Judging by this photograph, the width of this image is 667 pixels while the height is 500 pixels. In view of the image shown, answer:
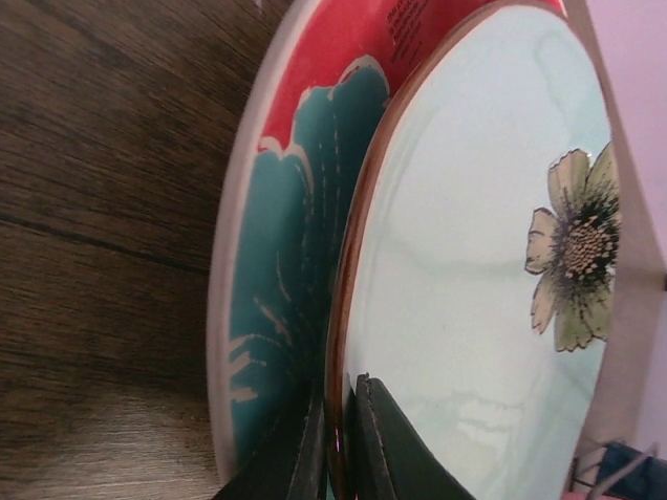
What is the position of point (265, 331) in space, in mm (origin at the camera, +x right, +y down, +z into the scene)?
(-13, 16, 79)

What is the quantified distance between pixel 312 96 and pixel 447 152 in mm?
62

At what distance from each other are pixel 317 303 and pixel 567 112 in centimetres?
14.2

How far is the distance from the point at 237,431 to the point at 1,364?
4.1 cm

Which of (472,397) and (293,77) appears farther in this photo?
(472,397)

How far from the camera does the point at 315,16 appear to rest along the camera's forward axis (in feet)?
0.233

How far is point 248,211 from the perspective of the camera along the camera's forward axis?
0.067 meters

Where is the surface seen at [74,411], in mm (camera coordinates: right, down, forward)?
(-49, 31, 78)

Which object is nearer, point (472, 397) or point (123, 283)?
point (123, 283)

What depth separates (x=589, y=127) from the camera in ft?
0.583

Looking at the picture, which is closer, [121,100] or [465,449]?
[121,100]

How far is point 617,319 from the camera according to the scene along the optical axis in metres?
0.457

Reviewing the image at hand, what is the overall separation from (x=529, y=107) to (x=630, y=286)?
0.458 metres

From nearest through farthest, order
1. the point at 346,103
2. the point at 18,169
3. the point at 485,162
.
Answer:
1. the point at 18,169
2. the point at 346,103
3. the point at 485,162

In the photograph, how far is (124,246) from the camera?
0.264 feet

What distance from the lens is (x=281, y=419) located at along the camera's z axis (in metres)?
0.071

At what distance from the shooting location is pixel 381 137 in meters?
0.092

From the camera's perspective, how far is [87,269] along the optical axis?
3.01 inches

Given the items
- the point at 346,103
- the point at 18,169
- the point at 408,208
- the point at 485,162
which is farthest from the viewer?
the point at 485,162

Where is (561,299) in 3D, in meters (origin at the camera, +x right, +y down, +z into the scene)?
(0.112, 0.024, 0.198)

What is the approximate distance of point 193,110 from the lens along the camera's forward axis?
87 millimetres

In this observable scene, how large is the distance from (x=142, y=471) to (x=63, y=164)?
65 millimetres

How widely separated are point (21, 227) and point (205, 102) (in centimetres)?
4.3
